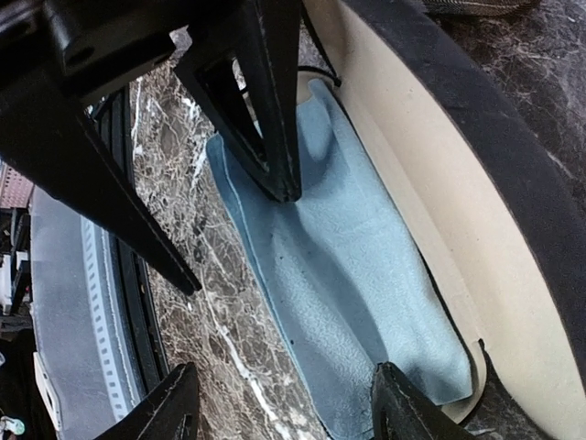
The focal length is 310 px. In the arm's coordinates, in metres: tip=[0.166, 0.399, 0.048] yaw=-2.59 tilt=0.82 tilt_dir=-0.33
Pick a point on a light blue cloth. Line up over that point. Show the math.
Light blue cloth: pixel (334, 258)
Spot straight below the gripper: (302, 372)
Error right in the picture ≈ 0.005 m
Error up in the picture ≈ 0.041 m
Picture right, in the arm's axes = (cos(yaw), sin(yaw)) = (cos(-2.59), sin(-2.59)) = (-0.852, -0.524)
Picture up, in the arm's axes = (-sin(yaw), cos(yaw)) = (0.524, -0.852)
Move = error right × picture right + error up × picture up = 0.005 × (-0.852, -0.524) + 0.041 × (0.524, -0.852) = (0.017, -0.038) m
Target = tip + move = (0.166, 0.399) + (0.017, -0.038) = (0.183, 0.361) m
Distance to move = √(0.017² + (-0.038)²) = 0.042 m
Lined up already (within 0.02 m)? 0.042 ≥ 0.02, so no
